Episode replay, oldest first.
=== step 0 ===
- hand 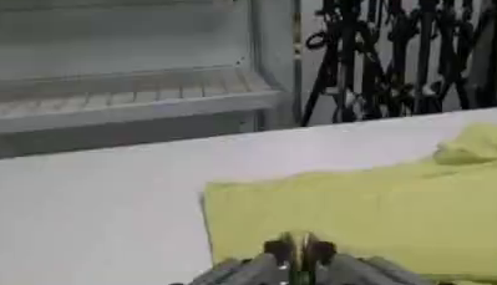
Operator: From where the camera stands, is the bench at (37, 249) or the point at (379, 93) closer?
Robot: bench at (37, 249)
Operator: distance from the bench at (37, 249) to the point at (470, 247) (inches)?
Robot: 13.5
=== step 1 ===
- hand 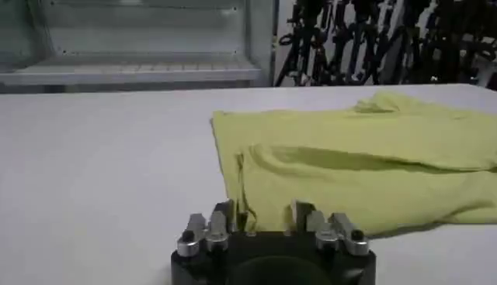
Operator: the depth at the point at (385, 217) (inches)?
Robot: 8.8
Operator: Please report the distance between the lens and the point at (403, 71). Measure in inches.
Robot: 48.4
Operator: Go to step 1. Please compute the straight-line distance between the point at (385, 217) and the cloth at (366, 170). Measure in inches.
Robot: 3.1
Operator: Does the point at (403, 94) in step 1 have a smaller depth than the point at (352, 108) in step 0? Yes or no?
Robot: Yes
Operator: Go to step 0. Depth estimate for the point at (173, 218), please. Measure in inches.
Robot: 14.8
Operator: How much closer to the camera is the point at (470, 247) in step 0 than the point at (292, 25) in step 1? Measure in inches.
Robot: 36.0
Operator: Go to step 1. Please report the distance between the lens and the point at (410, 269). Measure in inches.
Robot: 7.3
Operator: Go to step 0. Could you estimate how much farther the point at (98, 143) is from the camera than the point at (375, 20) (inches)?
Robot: 11.3
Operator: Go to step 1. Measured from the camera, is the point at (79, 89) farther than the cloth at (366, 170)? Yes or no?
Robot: Yes
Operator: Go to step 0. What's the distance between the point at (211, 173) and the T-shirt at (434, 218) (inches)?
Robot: 9.2
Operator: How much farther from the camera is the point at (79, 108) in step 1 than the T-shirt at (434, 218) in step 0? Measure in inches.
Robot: 3.7
